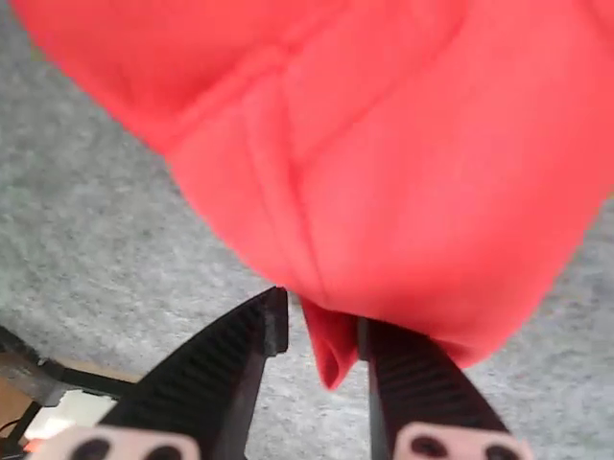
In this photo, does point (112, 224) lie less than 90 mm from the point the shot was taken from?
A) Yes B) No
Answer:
B
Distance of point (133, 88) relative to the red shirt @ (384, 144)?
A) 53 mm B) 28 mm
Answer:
A
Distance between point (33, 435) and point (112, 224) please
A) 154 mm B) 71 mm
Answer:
A
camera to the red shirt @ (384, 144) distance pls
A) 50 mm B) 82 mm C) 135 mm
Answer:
B
